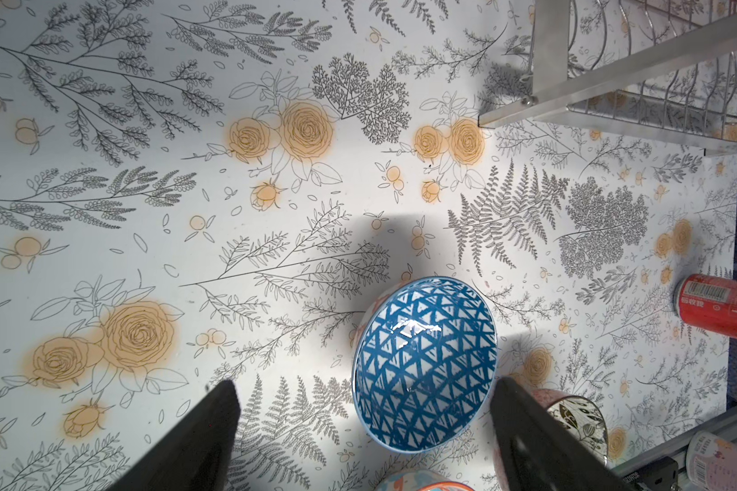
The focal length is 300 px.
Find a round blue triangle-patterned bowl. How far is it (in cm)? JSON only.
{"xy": [425, 354], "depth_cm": 26.2}
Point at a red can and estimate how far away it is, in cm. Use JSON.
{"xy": [705, 297], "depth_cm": 37.5}
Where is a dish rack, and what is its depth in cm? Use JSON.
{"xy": [651, 70], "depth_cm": 16.5}
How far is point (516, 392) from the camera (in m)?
0.081
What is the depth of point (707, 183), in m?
0.421
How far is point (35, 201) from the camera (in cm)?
17.9
